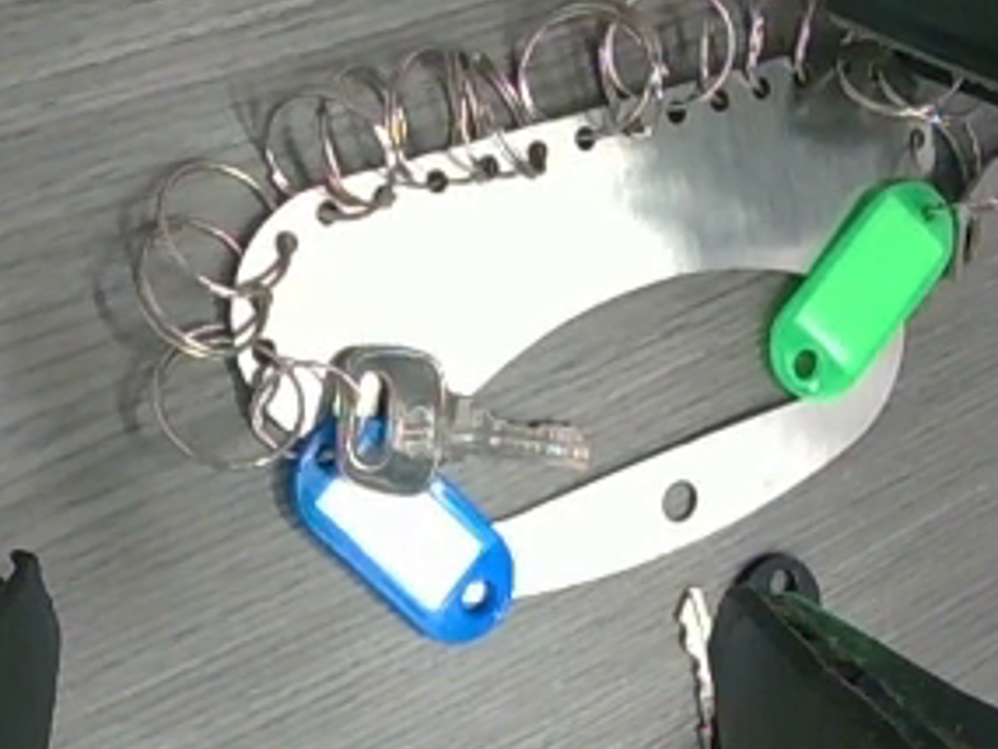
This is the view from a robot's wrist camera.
Query: If a level laser beam moves upward across the image from its bottom, which of the blue-headed key near (404, 544) or the green-headed key near (859, 281) does it cross first?
Result: The blue-headed key.
Query: To wedge a folded napkin into the gap between the green-headed key near (859, 281) and the blue-headed key near (404, 544), which side of the green-headed key near (859, 281) should it go against, from the camera's view: left or right?
Result: Left.
Query: If the photo is rotated 180 degrees, on which side of the green-headed key near (859, 281) does the blue-headed key near (404, 544) appear, left or right?
Result: Right.
